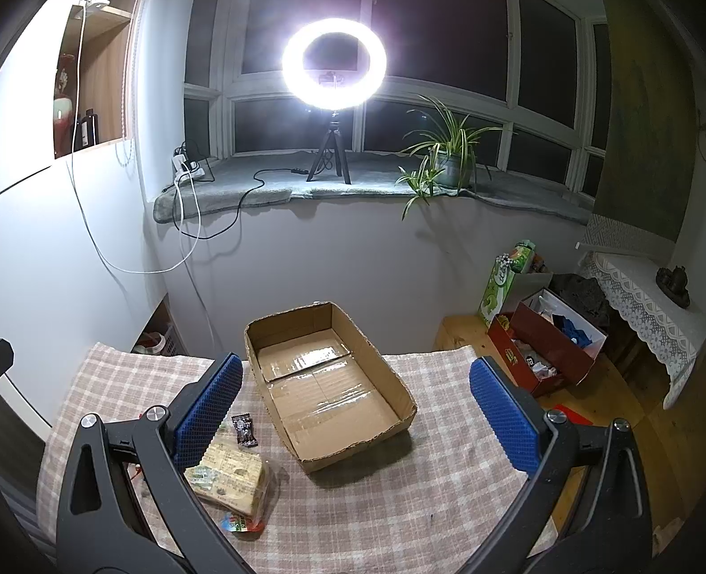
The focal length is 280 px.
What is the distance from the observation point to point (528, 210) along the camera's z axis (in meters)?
0.74

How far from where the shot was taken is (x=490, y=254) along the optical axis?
82.1cm

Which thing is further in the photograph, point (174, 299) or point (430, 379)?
point (174, 299)

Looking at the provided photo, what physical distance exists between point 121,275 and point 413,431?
0.75 m

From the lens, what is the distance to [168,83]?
0.55 m

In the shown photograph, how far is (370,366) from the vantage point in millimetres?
415

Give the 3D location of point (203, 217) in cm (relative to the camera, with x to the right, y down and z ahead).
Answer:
(-41.2, -18.9, 66.4)

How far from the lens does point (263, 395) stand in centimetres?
33.1

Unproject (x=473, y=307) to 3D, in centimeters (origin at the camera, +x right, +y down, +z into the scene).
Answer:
(43.9, 7.5, 93.7)

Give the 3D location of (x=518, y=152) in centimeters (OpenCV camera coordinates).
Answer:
(103.0, -82.8, 133.3)

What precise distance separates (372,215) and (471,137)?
0.36m

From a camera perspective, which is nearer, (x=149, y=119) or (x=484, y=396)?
(x=484, y=396)

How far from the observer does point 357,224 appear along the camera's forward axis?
28.60 inches

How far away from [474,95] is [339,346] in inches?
58.88

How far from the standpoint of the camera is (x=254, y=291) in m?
0.81

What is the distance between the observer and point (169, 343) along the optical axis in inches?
32.00

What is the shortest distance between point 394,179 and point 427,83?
0.83m

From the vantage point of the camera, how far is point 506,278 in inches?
30.82

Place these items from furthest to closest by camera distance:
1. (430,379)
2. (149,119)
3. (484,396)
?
1. (149,119)
2. (430,379)
3. (484,396)

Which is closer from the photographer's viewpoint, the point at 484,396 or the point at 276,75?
the point at 484,396

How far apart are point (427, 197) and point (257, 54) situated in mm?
1169

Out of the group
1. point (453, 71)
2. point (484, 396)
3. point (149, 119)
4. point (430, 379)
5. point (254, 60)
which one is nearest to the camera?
point (484, 396)

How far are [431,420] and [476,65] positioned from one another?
1679 millimetres
